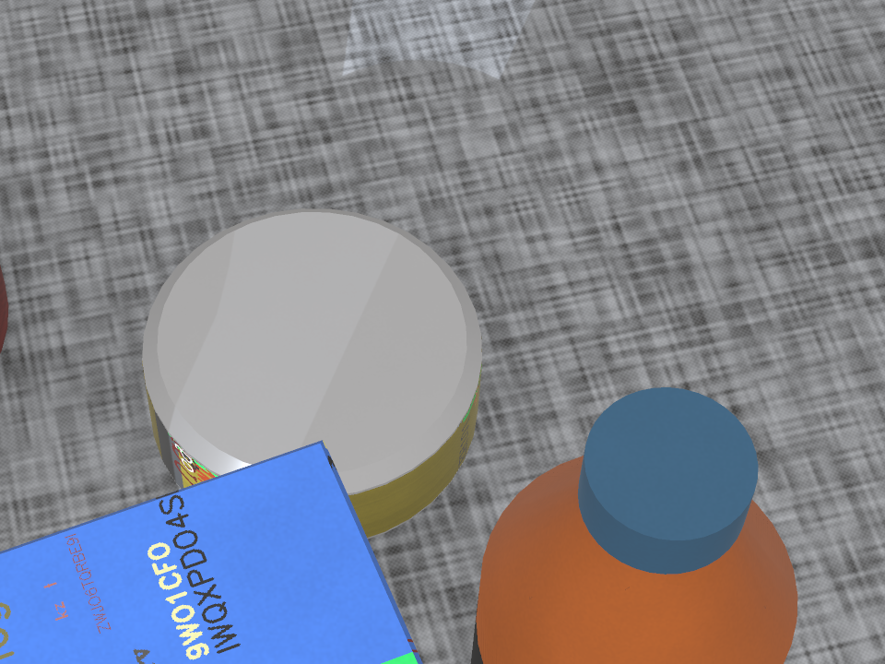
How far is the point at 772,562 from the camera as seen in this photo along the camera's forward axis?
1.318 ft

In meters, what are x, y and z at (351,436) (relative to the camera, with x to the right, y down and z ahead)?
(-0.022, 0.025, 0.521)

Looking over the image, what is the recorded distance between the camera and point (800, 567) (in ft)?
1.79

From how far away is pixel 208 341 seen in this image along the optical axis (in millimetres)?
534

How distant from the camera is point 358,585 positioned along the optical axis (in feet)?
1.00

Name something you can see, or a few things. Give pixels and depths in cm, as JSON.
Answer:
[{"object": "can", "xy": [317, 358], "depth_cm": 53.2}]

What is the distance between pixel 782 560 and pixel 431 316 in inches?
6.06

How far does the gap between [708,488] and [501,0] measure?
303 mm

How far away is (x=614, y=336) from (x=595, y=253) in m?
0.03

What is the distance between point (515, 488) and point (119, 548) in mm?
255

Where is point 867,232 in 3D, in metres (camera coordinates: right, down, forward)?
(0.119, -0.028, 0.601)

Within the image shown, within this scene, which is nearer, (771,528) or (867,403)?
(771,528)

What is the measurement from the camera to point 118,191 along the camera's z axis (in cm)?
60.0

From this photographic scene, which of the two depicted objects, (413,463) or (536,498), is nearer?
(536,498)

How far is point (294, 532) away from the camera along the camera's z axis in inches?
12.19

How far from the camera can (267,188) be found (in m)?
0.60

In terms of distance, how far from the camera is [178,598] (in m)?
0.30

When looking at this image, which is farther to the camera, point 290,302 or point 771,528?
point 290,302
